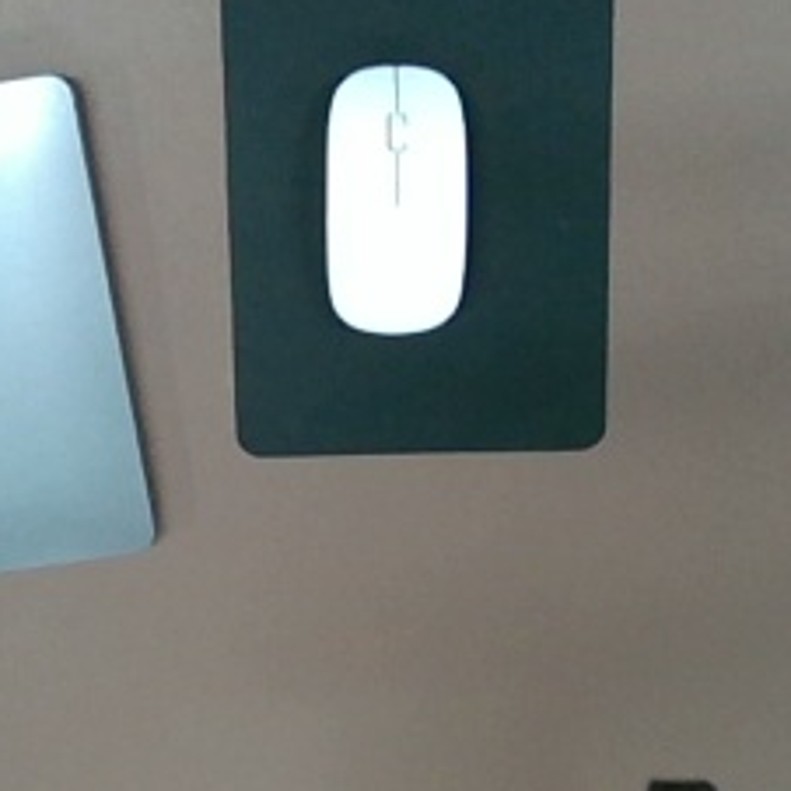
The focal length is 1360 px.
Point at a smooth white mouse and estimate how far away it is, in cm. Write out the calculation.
Pixel: (400, 113)
Edge pixels: (397, 64), (397, 334)
Apparent size = 334 - 64 = 270 px
Real size ≈ 11.3 cm
Depth = focal length · real size / apparent size = 1360 · 11.3 / 270 = 56.9 cm
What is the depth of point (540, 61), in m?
0.574
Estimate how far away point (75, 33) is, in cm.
57.1
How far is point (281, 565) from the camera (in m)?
0.621
